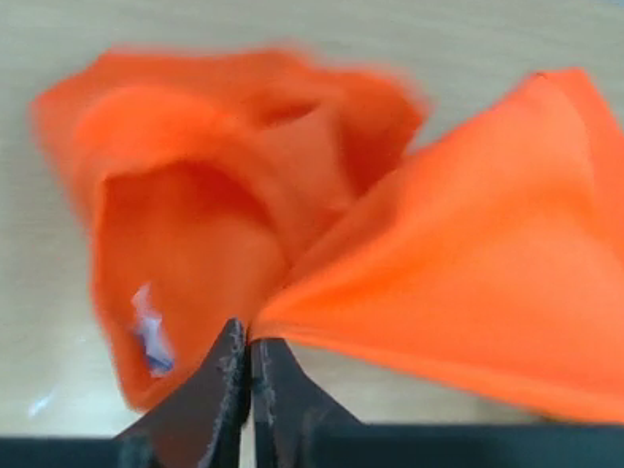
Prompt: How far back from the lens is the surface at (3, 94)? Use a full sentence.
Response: The surface at (3, 94) sits 0.460 meters from the camera.

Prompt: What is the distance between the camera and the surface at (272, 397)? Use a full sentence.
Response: The depth of the surface at (272, 397) is 0.096 meters.

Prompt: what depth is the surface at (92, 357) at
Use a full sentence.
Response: In this image, the depth of the surface at (92, 357) is roughly 0.453 meters.

